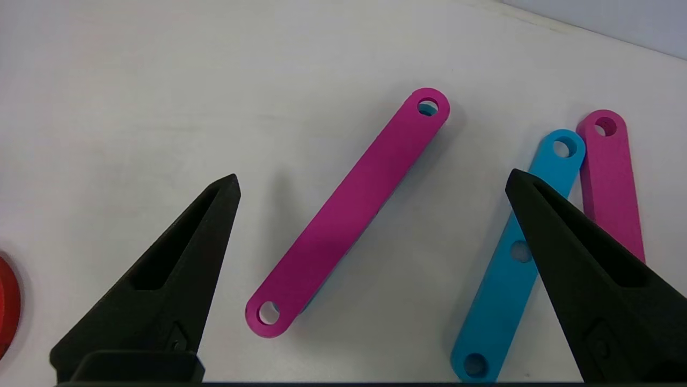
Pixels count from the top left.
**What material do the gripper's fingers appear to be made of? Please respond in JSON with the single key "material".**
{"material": "plastic"}

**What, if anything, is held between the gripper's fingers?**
Nothing is held

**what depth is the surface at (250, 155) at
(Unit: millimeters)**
173 mm

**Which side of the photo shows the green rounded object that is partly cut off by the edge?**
The rounded object cut off by the left edge is red, not green.

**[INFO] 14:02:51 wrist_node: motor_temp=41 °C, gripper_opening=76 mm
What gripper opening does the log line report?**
76 mm

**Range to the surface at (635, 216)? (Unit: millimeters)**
145 mm

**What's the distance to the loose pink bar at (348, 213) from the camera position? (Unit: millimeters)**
152 mm

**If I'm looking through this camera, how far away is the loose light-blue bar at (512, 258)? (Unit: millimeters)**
147 mm

